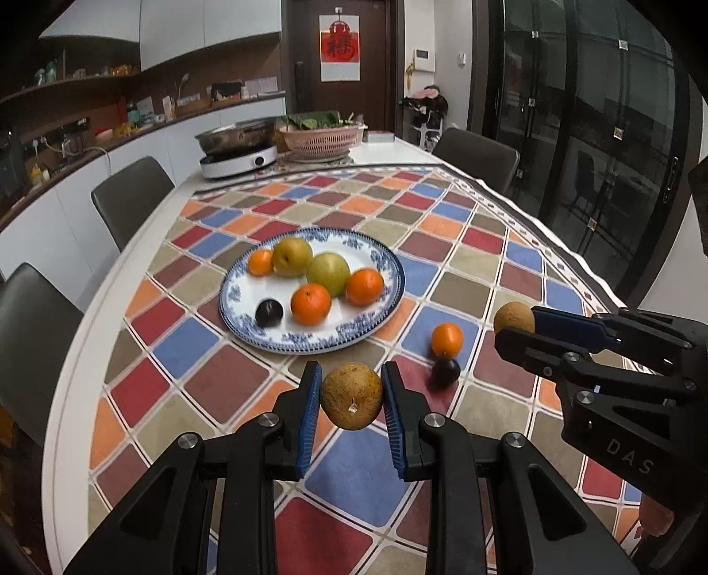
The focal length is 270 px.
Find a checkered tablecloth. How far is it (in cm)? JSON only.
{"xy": [363, 482], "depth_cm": 16.6}
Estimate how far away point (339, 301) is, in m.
0.298
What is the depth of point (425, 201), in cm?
50.5
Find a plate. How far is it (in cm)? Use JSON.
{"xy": [248, 323], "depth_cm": 26.6}
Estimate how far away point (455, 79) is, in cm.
143.3
